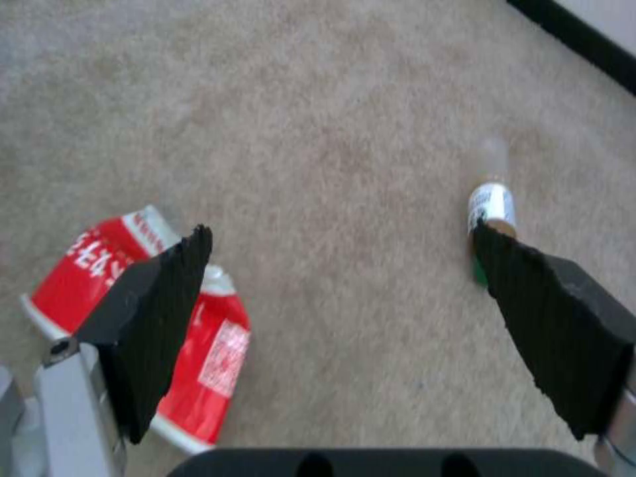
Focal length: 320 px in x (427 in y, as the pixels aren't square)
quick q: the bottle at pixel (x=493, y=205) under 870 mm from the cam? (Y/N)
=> Y
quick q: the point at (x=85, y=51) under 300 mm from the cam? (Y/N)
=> N
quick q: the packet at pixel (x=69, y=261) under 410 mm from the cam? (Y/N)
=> Y
